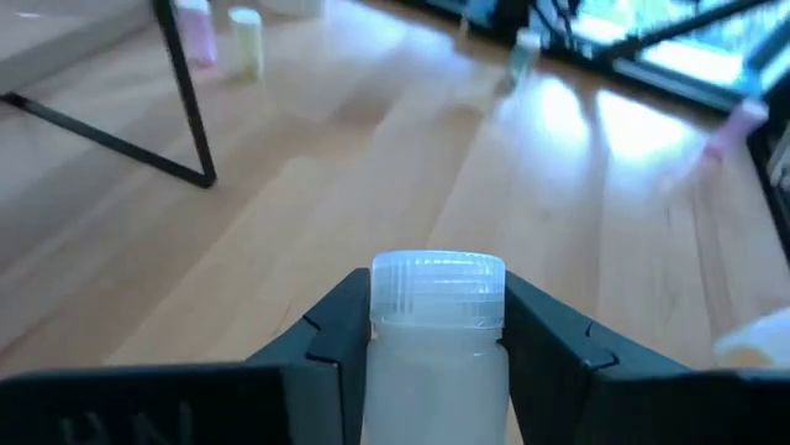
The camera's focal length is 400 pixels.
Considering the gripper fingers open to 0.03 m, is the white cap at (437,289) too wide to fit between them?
No.
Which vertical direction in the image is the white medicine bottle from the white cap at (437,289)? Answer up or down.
Down.
